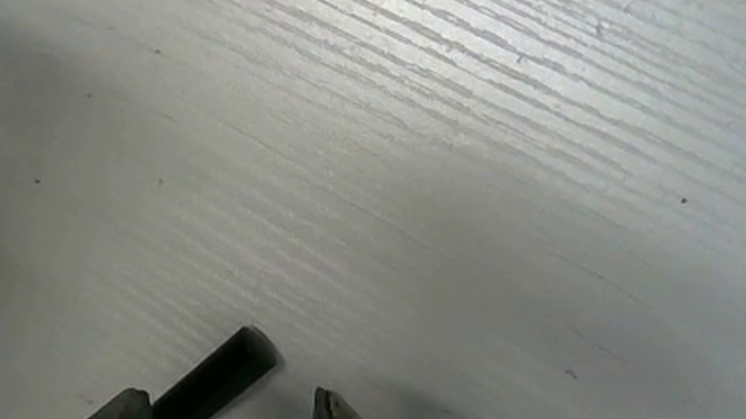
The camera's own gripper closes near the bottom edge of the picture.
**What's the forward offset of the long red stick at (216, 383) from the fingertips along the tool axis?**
approximately 0.034 m

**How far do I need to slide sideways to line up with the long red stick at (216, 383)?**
left by 0.006 m

